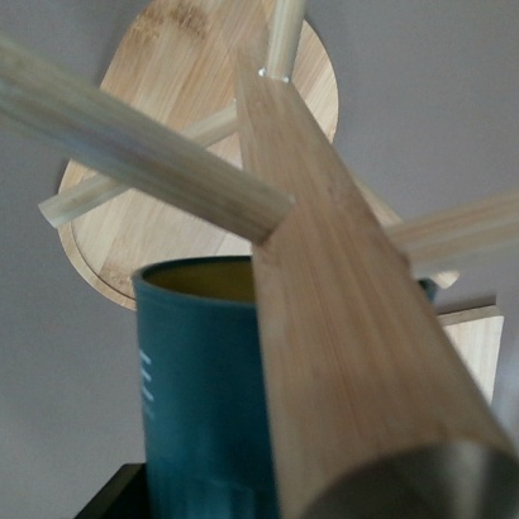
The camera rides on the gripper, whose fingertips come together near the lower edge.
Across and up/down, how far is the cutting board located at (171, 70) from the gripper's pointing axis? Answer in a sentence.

Move 7.3 cm to the left and 18.3 cm up.

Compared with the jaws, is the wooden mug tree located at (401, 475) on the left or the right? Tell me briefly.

From what I can see, right.

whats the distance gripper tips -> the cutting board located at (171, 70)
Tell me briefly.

23.0 cm, roughly.

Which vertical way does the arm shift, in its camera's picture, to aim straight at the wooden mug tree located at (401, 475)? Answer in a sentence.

That's a move up.

